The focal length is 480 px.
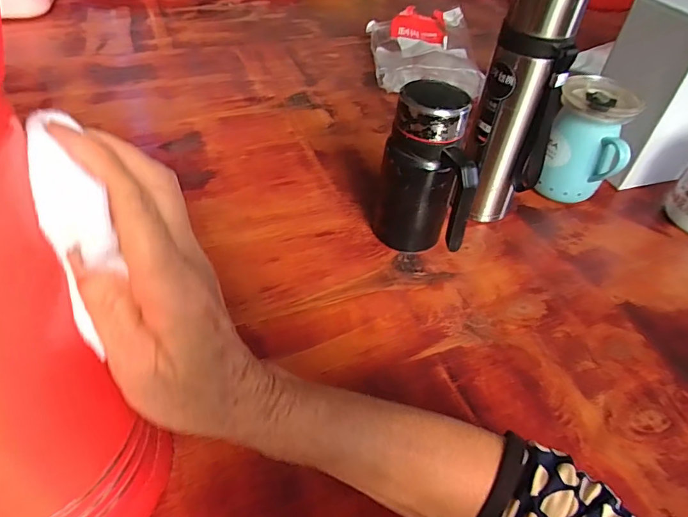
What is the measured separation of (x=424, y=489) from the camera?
0.247 metres

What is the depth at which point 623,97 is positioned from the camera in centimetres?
51.0

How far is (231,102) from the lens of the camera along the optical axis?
0.674m

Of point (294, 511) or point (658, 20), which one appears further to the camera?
point (658, 20)

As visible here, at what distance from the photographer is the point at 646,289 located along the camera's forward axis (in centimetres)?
51.0

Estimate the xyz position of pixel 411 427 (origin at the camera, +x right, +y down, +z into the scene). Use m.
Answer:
(0.036, 0.089, 0.251)

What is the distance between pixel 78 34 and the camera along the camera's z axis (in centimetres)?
85.1

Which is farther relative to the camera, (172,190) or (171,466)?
(171,466)

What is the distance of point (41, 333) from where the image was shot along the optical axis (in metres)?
0.196

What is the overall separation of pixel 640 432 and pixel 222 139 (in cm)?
53.6

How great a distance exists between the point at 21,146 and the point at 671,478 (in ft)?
1.454

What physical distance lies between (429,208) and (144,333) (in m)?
0.326

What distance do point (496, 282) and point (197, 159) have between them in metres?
0.370

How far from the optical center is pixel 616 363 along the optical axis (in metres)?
0.411

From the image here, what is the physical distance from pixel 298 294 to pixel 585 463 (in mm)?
264

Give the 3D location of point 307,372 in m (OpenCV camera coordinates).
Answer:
(-0.029, 0.090, 0.379)

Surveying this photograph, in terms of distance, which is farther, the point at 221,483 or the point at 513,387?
the point at 513,387

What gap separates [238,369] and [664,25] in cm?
56.6

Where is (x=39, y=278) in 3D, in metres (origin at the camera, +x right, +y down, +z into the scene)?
(-0.120, 0.008, 0.188)

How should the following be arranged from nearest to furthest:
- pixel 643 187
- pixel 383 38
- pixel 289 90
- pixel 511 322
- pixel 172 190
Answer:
1. pixel 172 190
2. pixel 511 322
3. pixel 643 187
4. pixel 289 90
5. pixel 383 38

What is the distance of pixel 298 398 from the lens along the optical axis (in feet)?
0.755

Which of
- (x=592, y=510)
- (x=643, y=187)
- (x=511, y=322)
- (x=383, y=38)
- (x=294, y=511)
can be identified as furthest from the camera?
(x=383, y=38)

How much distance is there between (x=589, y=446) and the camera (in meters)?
0.356
